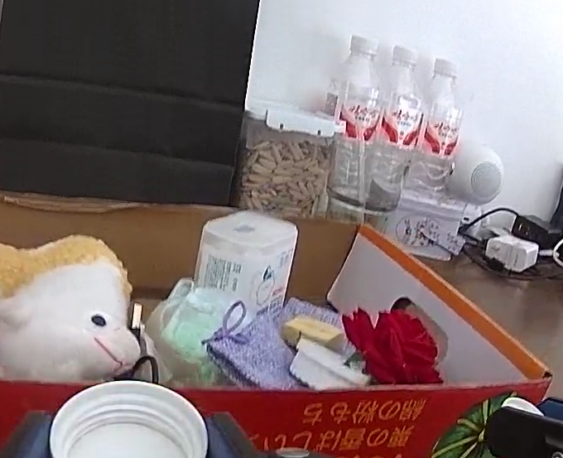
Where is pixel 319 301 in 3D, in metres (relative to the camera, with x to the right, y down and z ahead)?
(0.031, 0.056, 0.491)

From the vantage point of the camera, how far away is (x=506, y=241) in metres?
0.742

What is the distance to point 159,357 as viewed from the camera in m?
0.293

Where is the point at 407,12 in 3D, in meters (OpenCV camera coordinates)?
(0.172, -0.276, 0.754)

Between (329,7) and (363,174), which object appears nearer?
(363,174)

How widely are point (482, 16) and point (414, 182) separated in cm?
25.6

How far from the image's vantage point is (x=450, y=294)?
37.4 centimetres

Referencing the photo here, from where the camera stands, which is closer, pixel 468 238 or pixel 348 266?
pixel 348 266

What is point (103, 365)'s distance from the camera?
24.4cm

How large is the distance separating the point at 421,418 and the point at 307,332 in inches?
4.12

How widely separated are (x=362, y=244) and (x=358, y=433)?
0.239 meters

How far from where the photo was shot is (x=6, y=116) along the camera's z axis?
0.553 meters

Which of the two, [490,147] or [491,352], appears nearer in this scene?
[491,352]

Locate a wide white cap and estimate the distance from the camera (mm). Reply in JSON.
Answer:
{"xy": [127, 453], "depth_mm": 124}

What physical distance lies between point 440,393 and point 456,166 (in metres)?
0.585

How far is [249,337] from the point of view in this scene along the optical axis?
299 millimetres

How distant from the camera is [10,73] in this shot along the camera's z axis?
0.544m

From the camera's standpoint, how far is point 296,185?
66.7 cm

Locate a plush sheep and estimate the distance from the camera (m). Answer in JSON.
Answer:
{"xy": [52, 314], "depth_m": 0.245}
